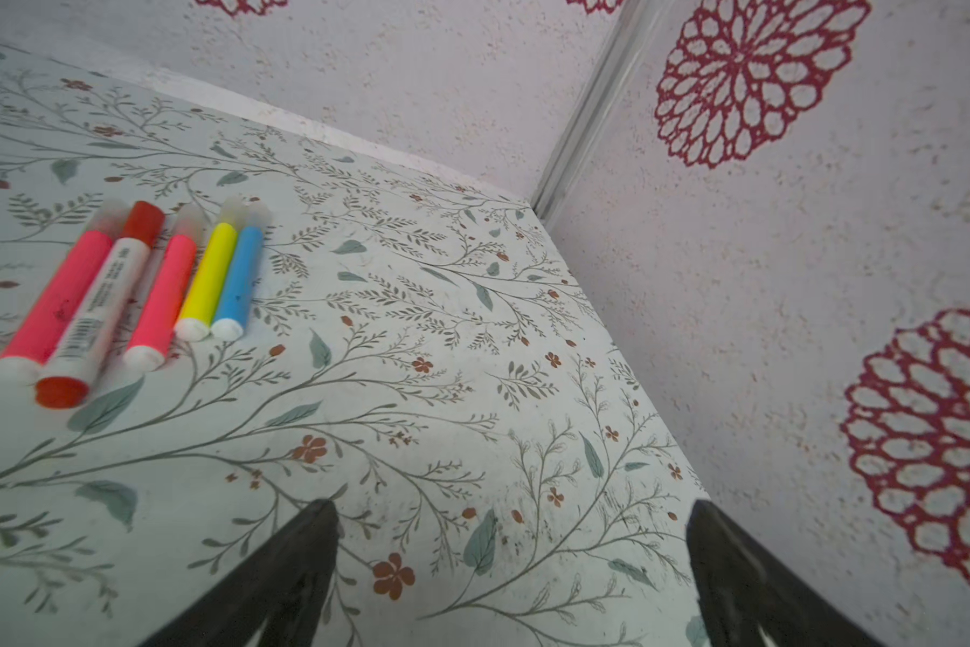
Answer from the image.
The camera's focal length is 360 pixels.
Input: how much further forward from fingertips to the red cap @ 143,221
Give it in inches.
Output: Around 7.0 in.
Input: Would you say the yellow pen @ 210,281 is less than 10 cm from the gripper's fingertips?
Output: No.
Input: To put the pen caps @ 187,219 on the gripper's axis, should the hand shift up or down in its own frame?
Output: Up.
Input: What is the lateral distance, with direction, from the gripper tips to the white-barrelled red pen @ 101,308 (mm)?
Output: Left by 213 mm.
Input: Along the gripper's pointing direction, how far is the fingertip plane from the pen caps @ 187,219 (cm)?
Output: Around 19.6 cm.
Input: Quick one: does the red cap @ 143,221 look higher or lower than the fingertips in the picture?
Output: Higher.
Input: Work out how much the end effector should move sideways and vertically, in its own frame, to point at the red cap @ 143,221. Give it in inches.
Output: Left by 9.4 in; up by 1.3 in.
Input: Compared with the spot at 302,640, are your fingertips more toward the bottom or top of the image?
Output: Top.
